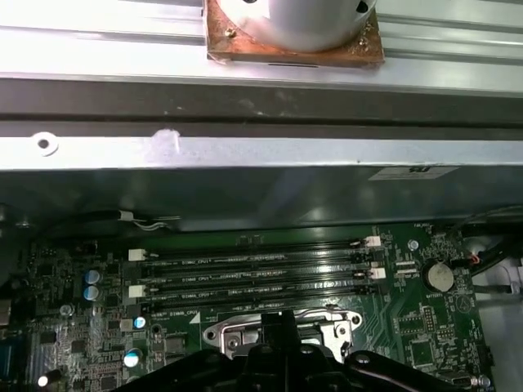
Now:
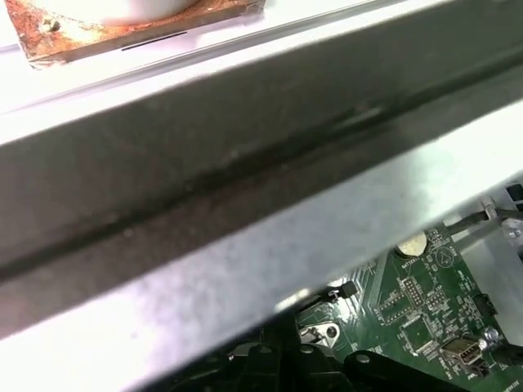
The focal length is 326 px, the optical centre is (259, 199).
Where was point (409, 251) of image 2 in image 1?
[436, 285]
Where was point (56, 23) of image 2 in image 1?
[234, 33]
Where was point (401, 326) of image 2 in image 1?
[411, 341]
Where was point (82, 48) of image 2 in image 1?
[245, 54]
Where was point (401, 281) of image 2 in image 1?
[422, 306]
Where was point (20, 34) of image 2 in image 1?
[209, 33]
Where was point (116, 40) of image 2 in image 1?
[269, 56]
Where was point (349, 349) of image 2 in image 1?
[363, 341]
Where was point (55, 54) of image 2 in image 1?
[226, 52]
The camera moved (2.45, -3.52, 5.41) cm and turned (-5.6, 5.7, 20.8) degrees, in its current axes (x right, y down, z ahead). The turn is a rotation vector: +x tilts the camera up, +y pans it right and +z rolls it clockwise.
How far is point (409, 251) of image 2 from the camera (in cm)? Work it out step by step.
Same point in image 1: (436, 285)
Lens distortion: small
Without the rotation = (436, 285) rotated by (5.6, -5.7, -20.8) degrees = (407, 191)
Disparity in y = 191 − 251 = -60 px
Pixels from centre = 191 − 199 = -8 px
Depth = (focal length × move down − pixels from centre × move ahead) / disparity = (326 × (-3.52) − (-8) × 5.41) / (-60) = (-1147.52 − (-43.28)) / (-60) = -1104.24 / (-60) = 18.4 cm
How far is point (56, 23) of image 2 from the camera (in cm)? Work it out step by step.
Same point in image 1: (234, 33)
Lens distortion: small
Without the rotation = (234, 33) rotated by (5.6, -5.7, -20.8) degrees = (131, 15)
Disparity in x = 131 − 56 = 75 px
Pixels from centre = 131 − 259 = -128 px
Depth = (focal length × move right − pixels from centre × move ahead) / disparity = (326 × 2.45 − (-128) × 5.41) / 75 = (798.7 − (-692.48)) / 75 = 1491.18 / 75 = 19.9 cm
